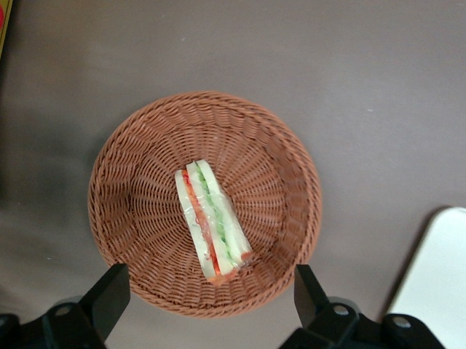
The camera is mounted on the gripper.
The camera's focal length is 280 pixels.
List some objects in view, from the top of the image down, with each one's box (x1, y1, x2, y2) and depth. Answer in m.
1. brown wicker basket: [88, 92, 321, 318], 0.385 m
2. wrapped sandwich: [175, 160, 252, 286], 0.296 m
3. white rectangular board: [388, 207, 466, 349], 0.415 m

